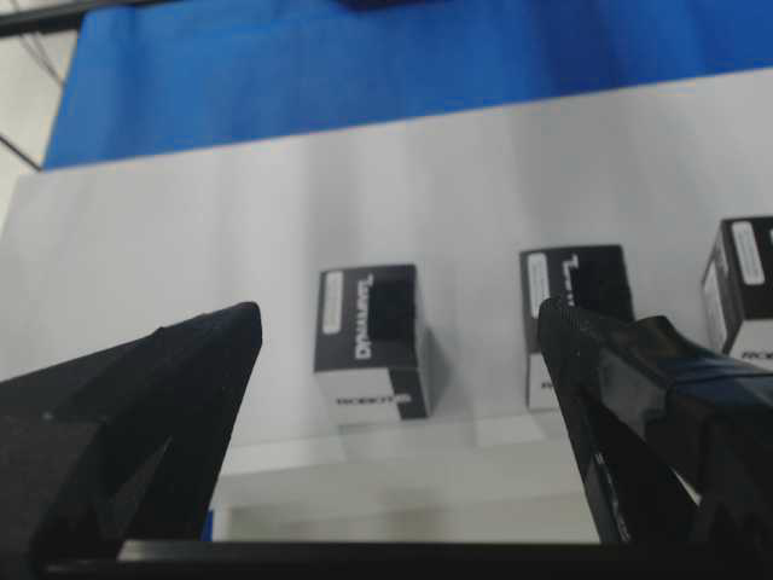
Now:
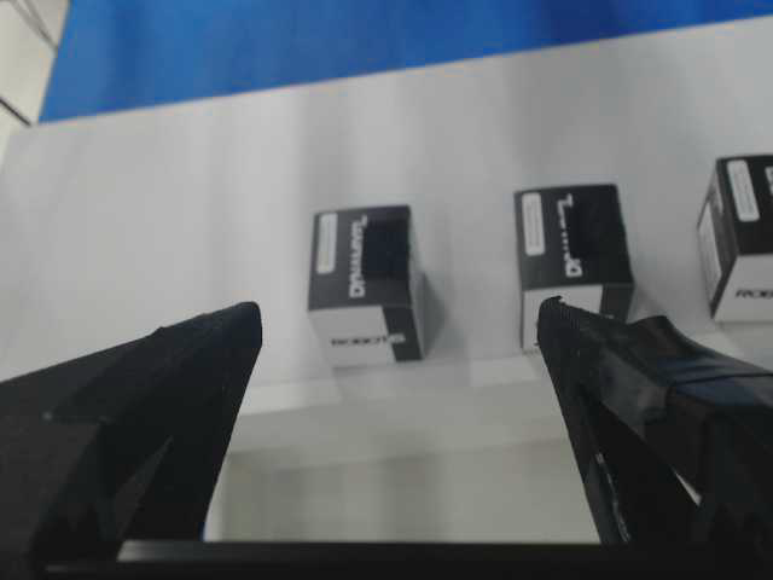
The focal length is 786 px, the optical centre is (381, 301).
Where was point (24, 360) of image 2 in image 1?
hidden
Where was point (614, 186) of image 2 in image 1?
[620, 247]
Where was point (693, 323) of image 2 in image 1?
hidden
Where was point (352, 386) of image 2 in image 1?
[357, 444]
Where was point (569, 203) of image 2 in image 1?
[574, 264]
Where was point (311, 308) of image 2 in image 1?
[317, 368]
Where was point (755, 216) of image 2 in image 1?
[760, 280]
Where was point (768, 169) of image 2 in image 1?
[771, 232]
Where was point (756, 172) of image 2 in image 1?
[760, 234]
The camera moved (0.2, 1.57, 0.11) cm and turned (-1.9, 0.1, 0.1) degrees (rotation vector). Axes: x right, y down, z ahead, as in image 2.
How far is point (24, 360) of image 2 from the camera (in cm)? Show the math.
In image 1: hidden, so can't triangulate
Depth by eye: about 42.6 cm
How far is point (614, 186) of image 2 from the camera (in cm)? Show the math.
In image 1: (620, 247)
Lens distortion: small
Without the rotation = (620, 247) rotated by (1.9, -0.1, -0.1) degrees = (619, 220)
Disparity in y = 220 - 186 = 34 px
Pixels from centre = 220 - 301 = -81 px
Depth = (focal length * move down - pixels from centre * move ahead) / disparity = (786 * 1.57 - (-81) * 0.11) / 34 = (1234.02 - (-8.91)) / 34 = 1242.93 / 34 = 36.6 cm
